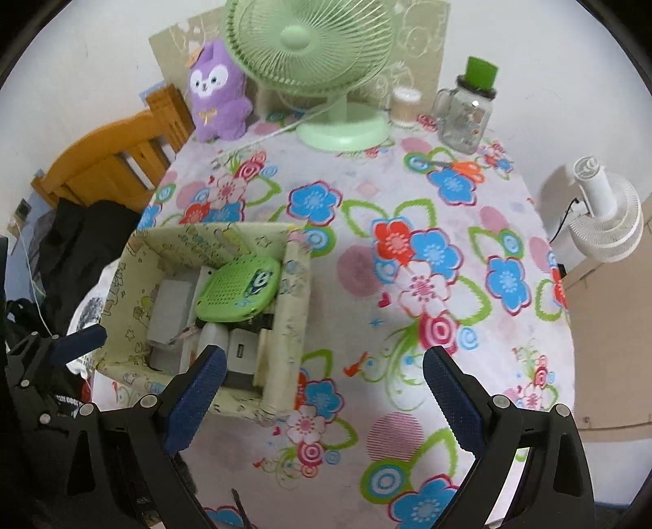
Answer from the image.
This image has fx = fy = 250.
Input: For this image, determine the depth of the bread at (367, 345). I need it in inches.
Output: Not found.
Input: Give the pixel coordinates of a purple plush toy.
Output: (218, 96)
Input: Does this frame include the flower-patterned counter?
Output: Yes.
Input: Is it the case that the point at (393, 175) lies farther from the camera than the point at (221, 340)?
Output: Yes.
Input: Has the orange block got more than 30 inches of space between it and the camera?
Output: Not in view.
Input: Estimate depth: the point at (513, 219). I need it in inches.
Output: 12.1 inches.
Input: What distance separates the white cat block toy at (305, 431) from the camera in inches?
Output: Not visible.
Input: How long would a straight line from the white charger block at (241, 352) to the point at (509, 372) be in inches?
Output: 11.6 inches.
